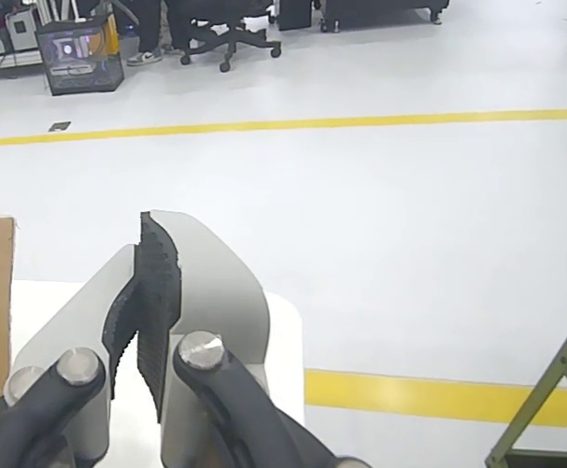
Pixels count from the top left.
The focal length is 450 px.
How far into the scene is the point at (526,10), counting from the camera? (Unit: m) 3.39
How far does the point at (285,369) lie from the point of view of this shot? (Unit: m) 0.46
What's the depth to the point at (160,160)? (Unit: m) 1.97
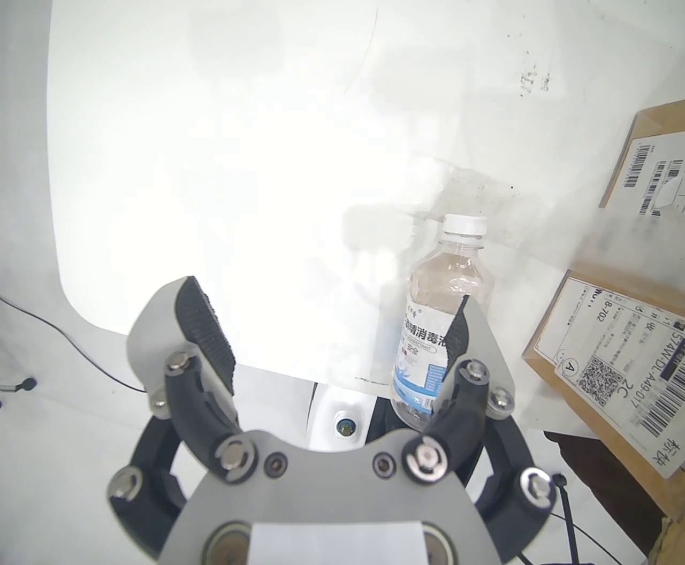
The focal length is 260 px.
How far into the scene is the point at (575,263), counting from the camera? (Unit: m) 0.21
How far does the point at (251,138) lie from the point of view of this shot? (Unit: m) 0.21
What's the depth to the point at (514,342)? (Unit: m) 0.25
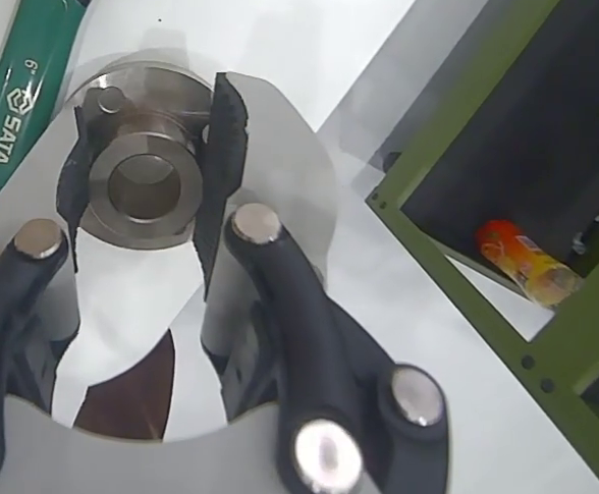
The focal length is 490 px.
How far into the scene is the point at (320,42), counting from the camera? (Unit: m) 0.14
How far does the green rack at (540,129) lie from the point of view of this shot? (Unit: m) 0.78
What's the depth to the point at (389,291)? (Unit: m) 1.05
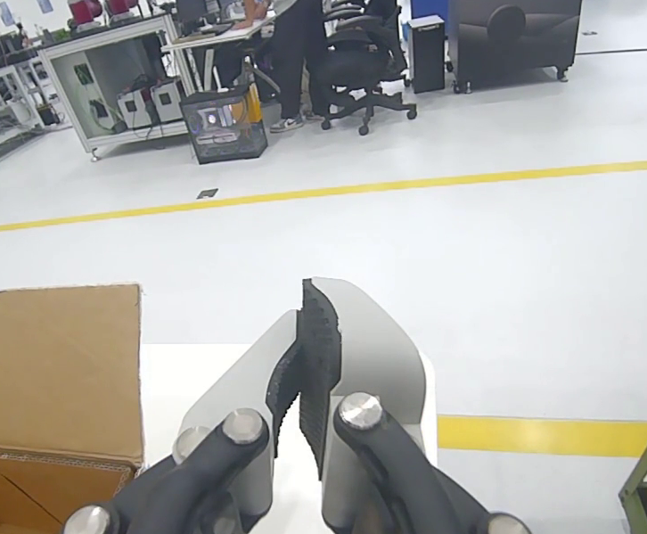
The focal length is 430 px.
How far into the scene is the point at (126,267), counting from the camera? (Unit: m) 2.01
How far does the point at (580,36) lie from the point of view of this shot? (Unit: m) 3.70
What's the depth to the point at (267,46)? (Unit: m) 2.96
